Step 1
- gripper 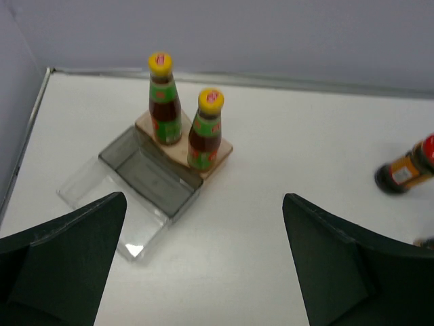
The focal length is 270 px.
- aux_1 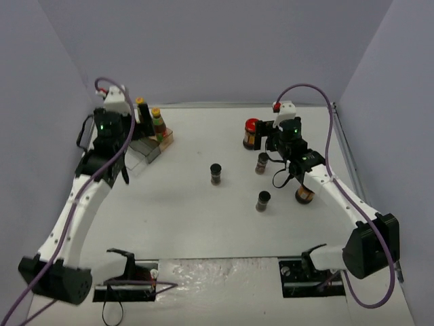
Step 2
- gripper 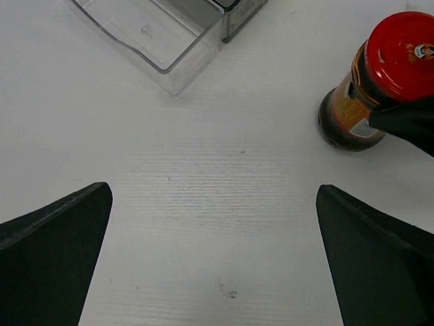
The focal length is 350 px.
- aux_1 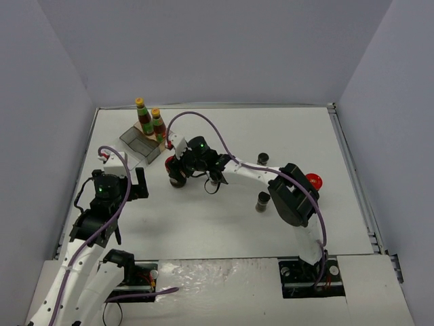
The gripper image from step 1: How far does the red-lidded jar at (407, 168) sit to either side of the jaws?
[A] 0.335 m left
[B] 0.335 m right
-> B
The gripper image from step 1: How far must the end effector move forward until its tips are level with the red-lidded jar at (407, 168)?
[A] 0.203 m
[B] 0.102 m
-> A
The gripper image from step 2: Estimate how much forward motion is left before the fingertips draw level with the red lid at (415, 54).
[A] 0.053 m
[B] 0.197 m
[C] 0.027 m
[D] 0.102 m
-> D
